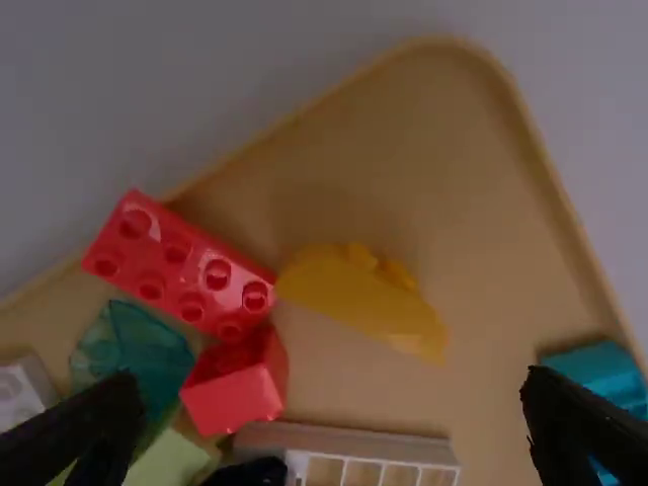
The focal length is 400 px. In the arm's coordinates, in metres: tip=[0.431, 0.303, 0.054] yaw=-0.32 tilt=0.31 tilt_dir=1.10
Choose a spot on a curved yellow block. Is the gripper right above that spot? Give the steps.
Curved yellow block: pixel (359, 296)
Where the gripper would land: (328, 329)
Error right in the image ≈ 0.011 m
Error up in the image ≈ 0.012 m
Image right, in the arm's axes = (cos(yaw), sin(yaw)) = (cos(-0.32), sin(-0.32)) = (0.949, -0.315)
Image up, in the arm's axes = (-sin(yaw), cos(yaw)) = (0.315, 0.949)
Move = error right × image right + error up × image up = 0.011 × (0.949, -0.315) + 0.012 × (0.315, 0.949) = (0.014, 0.008) m
Goal = tip + move = (0.431, 0.303) + (0.014, 0.008) = (0.445, 0.311) m
Distance to move = √(0.014² + 0.008²) = 0.016 m
Lined up (within 0.02 m)? 0.016 < 0.02, so yes
